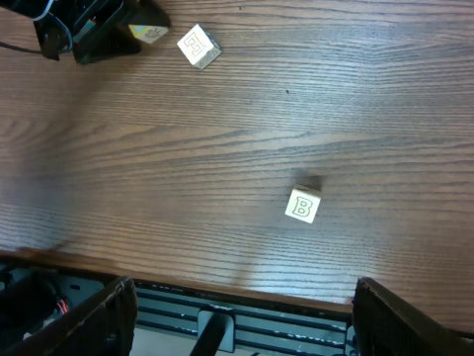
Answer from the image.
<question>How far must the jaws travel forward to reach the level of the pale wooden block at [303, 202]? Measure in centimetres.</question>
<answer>21.9</answer>
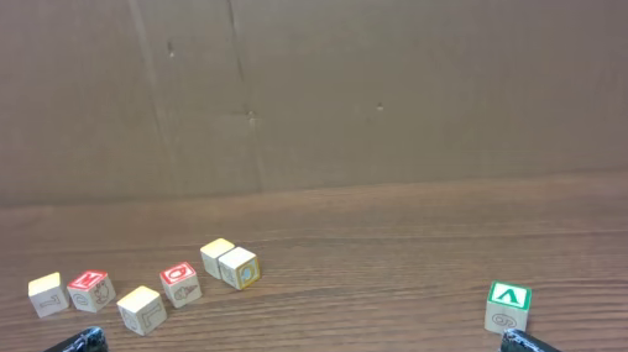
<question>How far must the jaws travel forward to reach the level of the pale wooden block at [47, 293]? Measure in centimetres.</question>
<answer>26.6</answer>
